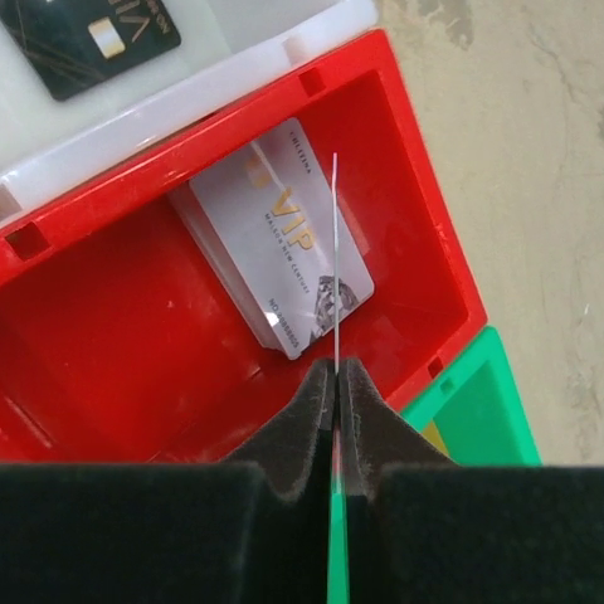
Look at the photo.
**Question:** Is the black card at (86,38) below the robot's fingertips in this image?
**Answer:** no

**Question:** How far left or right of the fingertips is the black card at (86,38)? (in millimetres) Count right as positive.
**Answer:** -88

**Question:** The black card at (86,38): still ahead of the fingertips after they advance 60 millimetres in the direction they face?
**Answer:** yes

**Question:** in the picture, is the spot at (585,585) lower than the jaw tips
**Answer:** yes

